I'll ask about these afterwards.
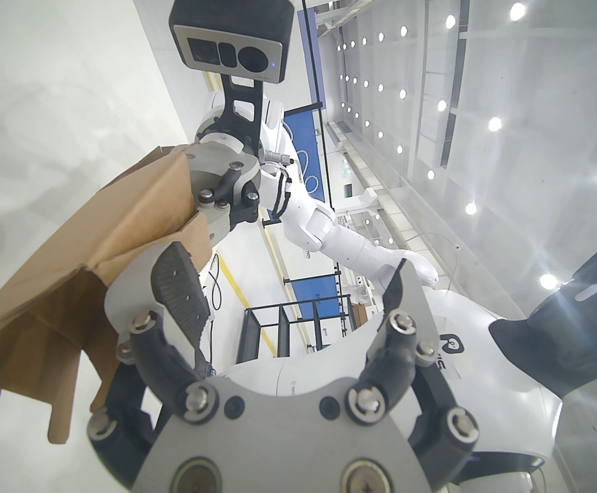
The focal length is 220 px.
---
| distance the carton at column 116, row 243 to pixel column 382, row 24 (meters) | 6.90 |
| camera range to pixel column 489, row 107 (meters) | 3.02 |
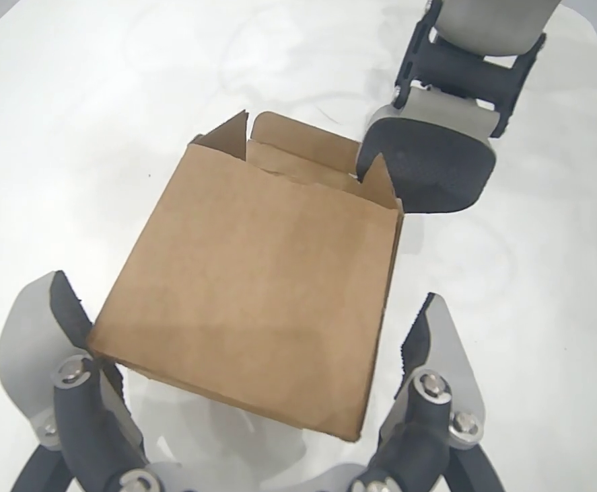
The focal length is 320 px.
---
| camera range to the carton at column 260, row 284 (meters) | 0.09 |
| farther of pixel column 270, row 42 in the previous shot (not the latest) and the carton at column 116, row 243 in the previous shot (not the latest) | pixel column 270, row 42 in the previous shot (not the latest) |
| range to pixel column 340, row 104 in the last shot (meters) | 0.27 |
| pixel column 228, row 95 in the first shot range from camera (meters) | 0.19 |
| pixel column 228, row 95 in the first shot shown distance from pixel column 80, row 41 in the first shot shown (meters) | 0.32 |
